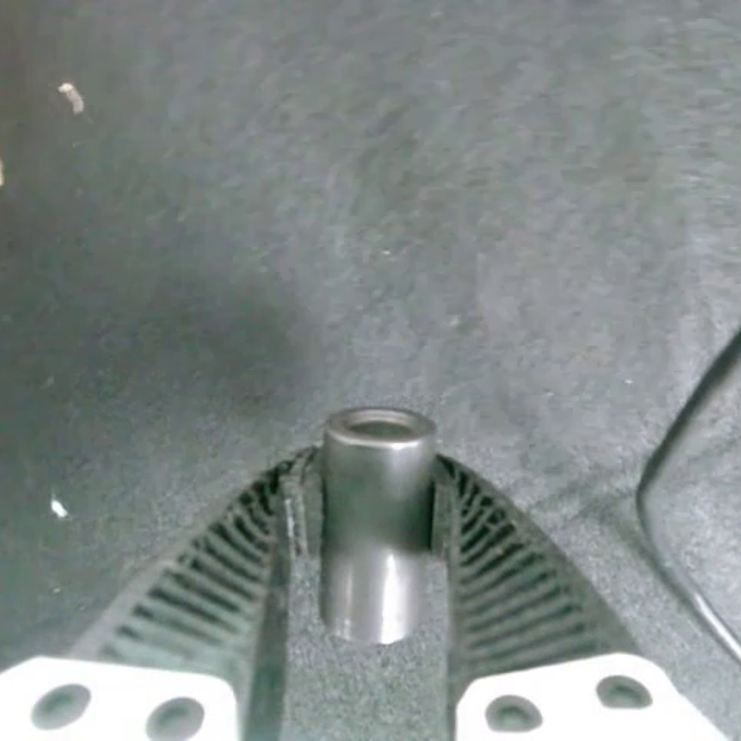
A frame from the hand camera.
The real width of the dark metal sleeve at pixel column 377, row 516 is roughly 1.9 cm.
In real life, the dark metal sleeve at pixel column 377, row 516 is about 4.1 cm long.
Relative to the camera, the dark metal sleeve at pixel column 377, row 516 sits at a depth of 11.5 cm.
